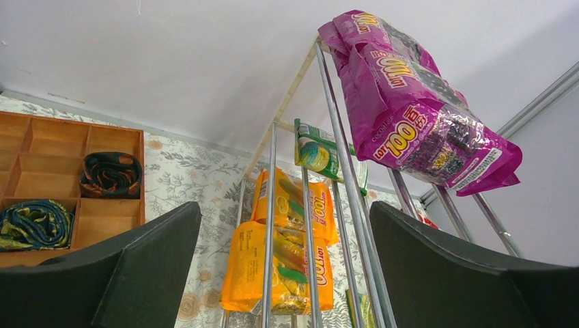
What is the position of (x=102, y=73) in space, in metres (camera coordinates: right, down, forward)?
(-0.370, -0.182, 0.569)

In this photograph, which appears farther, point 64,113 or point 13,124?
point 64,113

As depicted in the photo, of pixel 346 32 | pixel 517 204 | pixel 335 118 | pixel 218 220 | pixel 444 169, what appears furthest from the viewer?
pixel 517 204

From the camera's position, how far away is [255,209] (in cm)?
53.4

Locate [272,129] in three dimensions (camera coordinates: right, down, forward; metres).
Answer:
(-0.034, -0.067, 0.533)

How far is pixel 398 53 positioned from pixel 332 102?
0.09 m

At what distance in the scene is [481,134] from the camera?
0.789ft

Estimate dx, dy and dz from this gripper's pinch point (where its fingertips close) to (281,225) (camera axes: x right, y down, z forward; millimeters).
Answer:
(-14, 85, 367)

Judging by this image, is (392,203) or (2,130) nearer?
(2,130)

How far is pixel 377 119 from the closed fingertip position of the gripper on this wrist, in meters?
0.13

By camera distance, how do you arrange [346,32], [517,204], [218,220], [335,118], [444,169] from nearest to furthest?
1. [444,169]
2. [335,118]
3. [346,32]
4. [218,220]
5. [517,204]

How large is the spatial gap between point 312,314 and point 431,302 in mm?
253

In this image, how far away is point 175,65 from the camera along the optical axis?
0.58m

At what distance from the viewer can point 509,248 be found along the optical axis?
0.27 m

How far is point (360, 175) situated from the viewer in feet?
1.62

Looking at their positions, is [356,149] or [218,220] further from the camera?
[218,220]

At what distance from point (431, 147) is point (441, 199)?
72mm

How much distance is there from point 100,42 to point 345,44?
1.504ft

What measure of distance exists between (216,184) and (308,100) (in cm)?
28.1

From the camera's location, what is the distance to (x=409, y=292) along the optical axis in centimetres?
10.4

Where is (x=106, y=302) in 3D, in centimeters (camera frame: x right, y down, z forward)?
(-4.5, 3.3, 7.1)

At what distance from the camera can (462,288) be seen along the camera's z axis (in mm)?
73

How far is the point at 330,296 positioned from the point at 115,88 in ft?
1.87

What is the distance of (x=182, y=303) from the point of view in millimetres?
439

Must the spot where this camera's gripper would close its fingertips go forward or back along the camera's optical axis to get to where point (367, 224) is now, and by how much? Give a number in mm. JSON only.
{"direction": "forward", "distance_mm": 47}

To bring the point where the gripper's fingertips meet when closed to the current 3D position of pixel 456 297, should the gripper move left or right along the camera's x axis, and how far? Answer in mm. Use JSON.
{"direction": "right", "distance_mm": 45}

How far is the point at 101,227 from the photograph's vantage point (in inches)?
17.89
